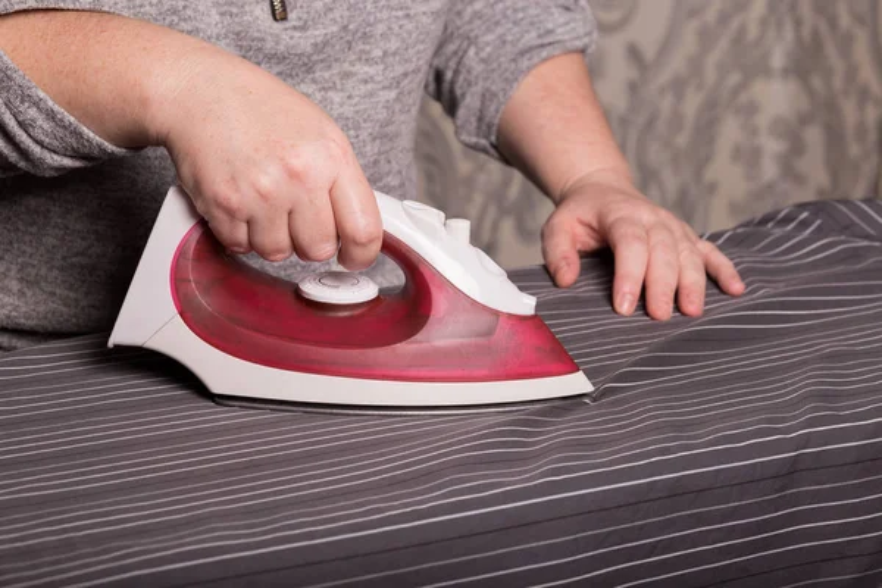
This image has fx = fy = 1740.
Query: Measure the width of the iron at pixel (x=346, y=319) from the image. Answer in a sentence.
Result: To grasp the iron at pixel (x=346, y=319), the gripper must open about 119 mm.
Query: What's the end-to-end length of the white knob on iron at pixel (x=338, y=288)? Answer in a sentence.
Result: The longest side of the white knob on iron at pixel (x=338, y=288) is approximately 47 mm.
